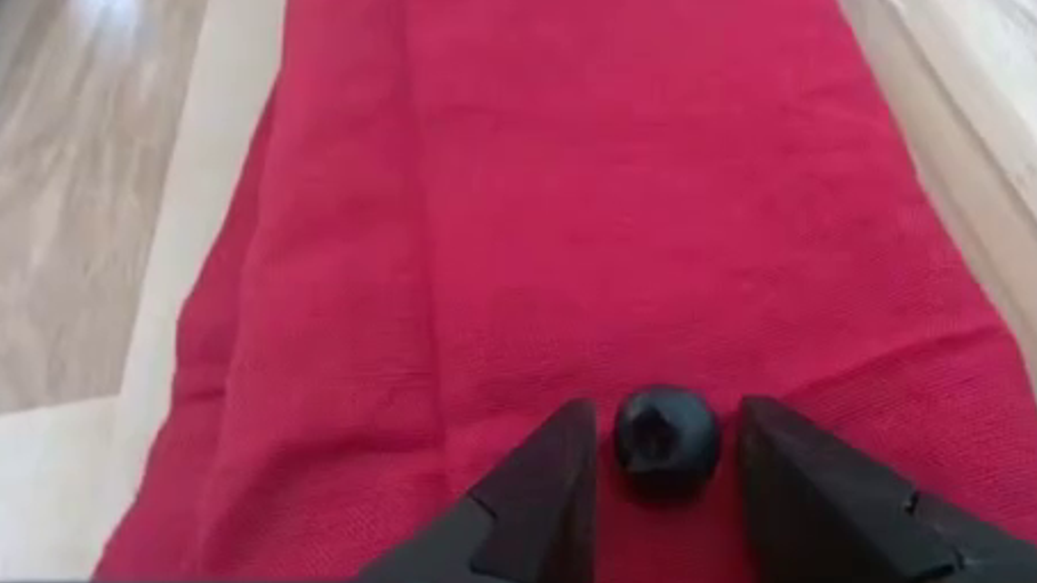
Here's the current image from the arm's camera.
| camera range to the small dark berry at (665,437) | 10.4 cm. |
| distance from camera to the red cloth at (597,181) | 13.9 cm. |
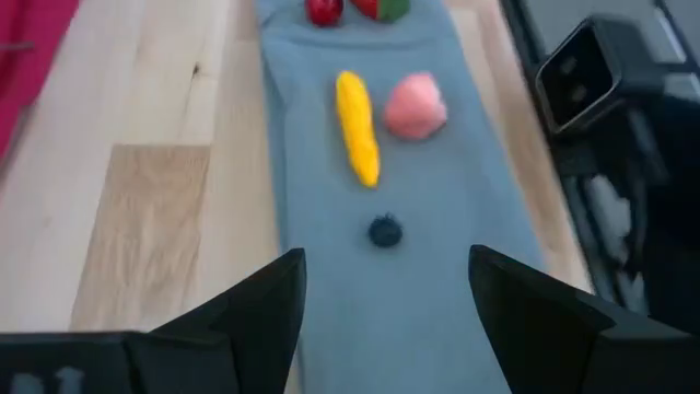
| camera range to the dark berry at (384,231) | 15.9 cm. |
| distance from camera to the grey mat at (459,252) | 16.4 cm. |
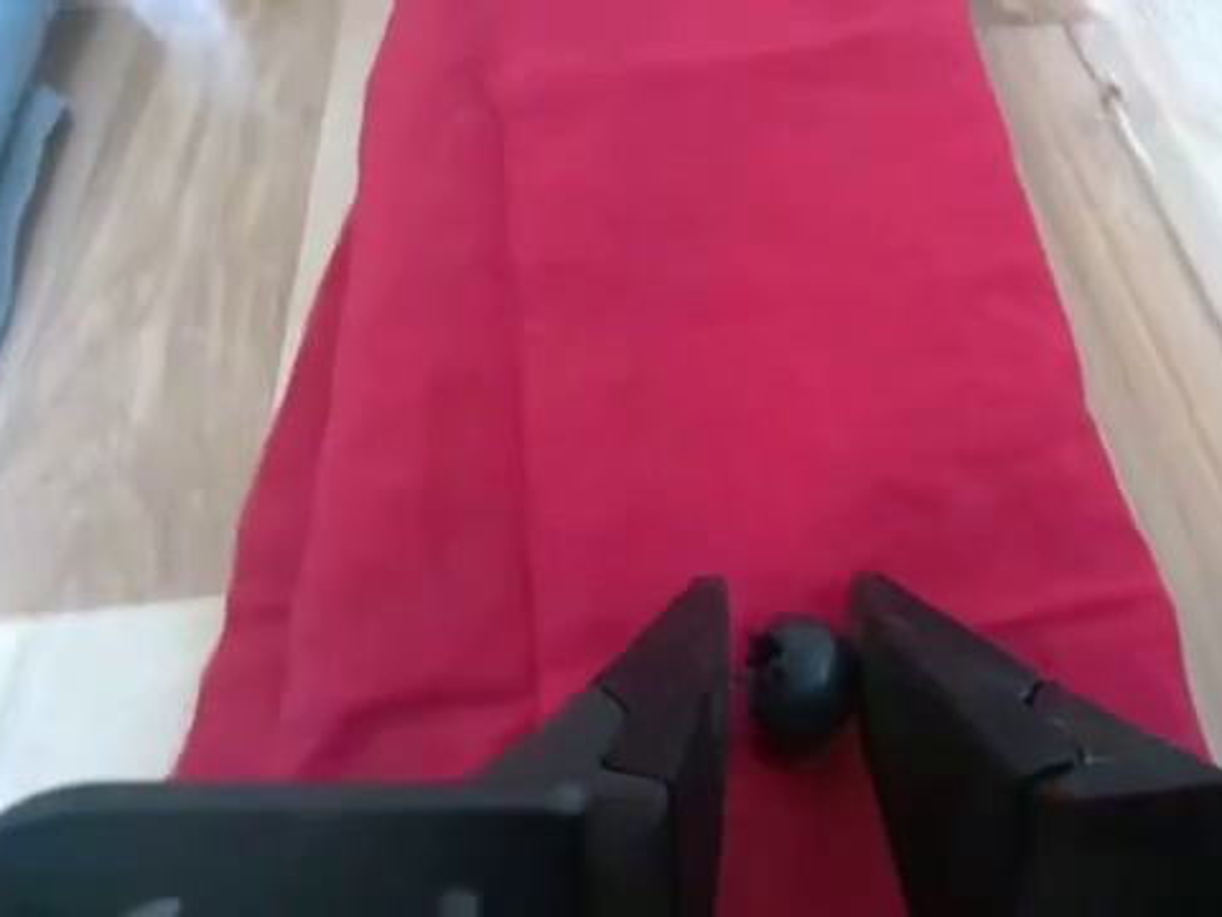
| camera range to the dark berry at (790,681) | 9.8 cm. |
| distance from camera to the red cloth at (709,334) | 13.3 cm. |
